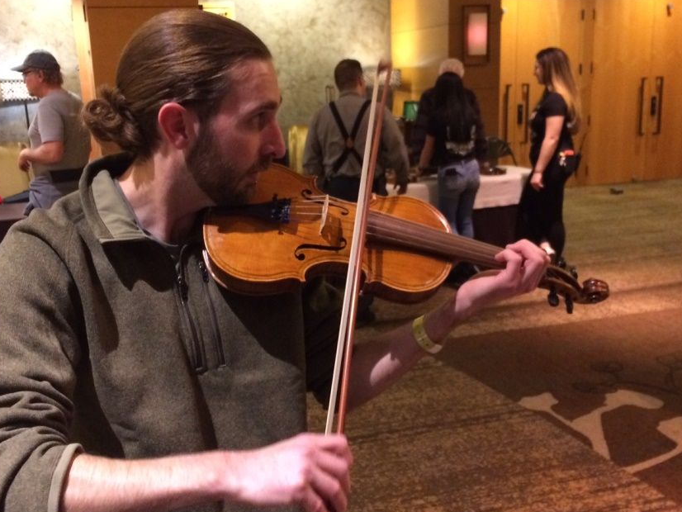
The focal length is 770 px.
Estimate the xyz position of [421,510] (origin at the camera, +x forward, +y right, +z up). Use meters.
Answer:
(2.48, 0.26, -0.82)

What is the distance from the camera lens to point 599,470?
2.72m

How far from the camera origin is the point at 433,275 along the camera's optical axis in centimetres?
133

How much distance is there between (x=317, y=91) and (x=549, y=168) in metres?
4.14

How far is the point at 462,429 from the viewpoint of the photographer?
3.03m

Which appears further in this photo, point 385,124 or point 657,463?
point 385,124

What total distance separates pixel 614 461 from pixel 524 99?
6.55 m

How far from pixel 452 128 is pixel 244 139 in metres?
3.97

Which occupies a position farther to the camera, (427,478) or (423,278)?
(427,478)

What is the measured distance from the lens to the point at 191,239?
39.6 inches

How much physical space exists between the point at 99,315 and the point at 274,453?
0.31 meters

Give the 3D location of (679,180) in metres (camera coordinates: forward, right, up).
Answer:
(9.67, 4.15, 0.92)

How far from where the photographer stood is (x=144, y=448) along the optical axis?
2.99ft

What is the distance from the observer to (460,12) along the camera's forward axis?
23.6 ft

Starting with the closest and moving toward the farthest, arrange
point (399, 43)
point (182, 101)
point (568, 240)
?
point (182, 101), point (568, 240), point (399, 43)

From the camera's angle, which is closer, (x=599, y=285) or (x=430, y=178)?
(x=599, y=285)

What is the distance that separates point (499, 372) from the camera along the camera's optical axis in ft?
11.8

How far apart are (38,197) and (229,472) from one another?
365cm

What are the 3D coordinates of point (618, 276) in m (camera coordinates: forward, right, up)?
(5.29, 1.87, -0.14)

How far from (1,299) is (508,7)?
8440mm

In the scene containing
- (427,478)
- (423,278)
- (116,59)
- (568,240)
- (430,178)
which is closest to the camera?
(423,278)

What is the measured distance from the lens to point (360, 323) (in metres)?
4.40

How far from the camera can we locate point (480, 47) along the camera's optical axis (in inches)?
286
